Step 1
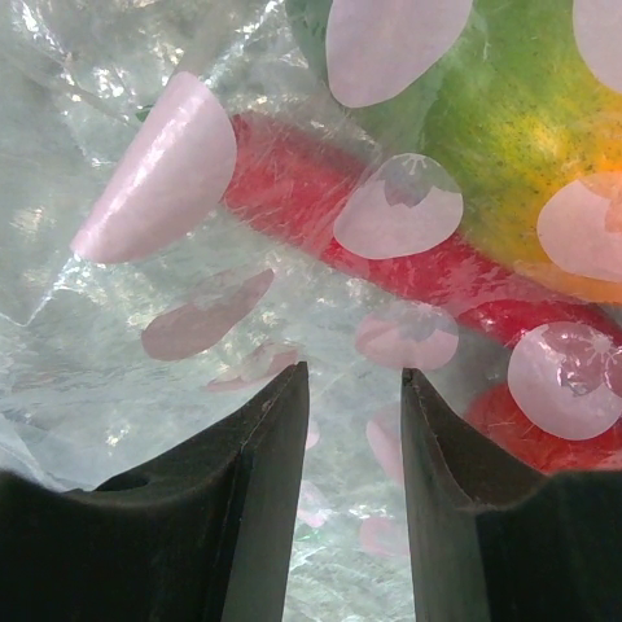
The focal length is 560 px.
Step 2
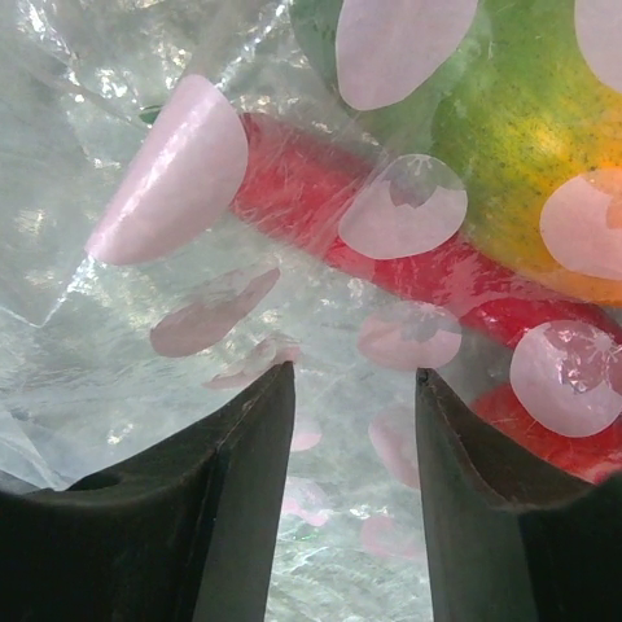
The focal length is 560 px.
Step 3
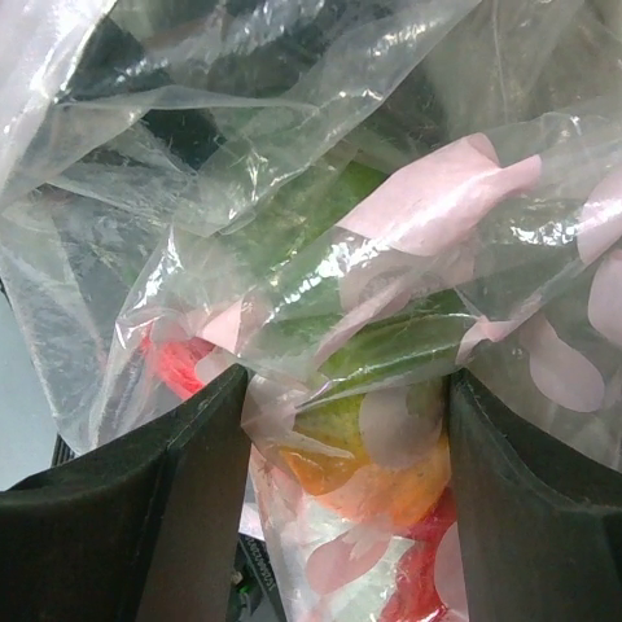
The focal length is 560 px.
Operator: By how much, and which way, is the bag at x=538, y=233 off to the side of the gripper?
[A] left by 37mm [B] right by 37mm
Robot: B
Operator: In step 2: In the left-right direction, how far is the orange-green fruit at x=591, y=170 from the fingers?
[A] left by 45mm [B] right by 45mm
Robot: B
